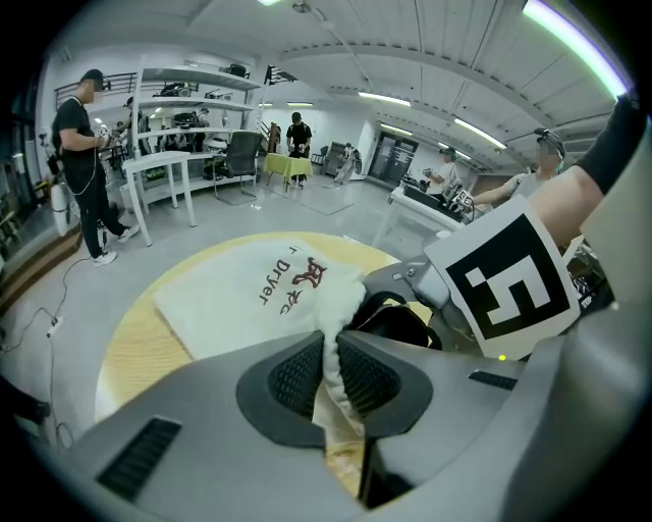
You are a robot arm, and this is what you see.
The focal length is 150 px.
Find which of the spot at pixel x=188, y=208 and the spot at pixel x=248, y=135 lies farther from the camera.
The spot at pixel x=248, y=135.
Find which of the spot at pixel x=373, y=176 and the spot at pixel x=283, y=211 lies farther from the camera.
The spot at pixel x=373, y=176.
Find which of the spot at pixel x=367, y=229 and the spot at pixel x=296, y=190 lies farther from the camera.
The spot at pixel x=296, y=190.
